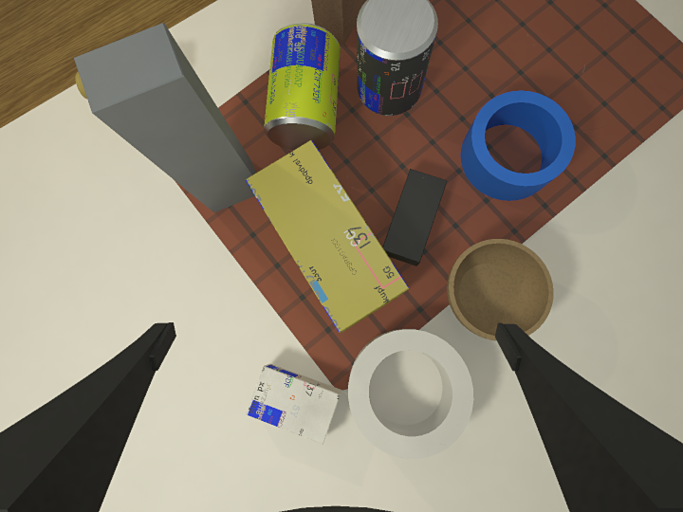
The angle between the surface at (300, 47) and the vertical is 90 deg.
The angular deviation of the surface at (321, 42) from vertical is 58 deg.
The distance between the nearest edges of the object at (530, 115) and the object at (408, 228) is 2.9 centimetres.
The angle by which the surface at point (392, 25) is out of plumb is 90 deg.
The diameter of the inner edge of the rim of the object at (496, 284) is 8.8 centimetres.
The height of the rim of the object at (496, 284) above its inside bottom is 3.9 centimetres.
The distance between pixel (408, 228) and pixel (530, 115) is 17.8 centimetres.
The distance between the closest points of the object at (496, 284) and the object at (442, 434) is 2.3 centimetres.
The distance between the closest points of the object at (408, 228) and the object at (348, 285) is 0.5 centimetres.
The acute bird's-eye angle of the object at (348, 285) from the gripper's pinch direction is 58 deg.
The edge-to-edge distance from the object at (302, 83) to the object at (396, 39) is 1.9 centimetres.
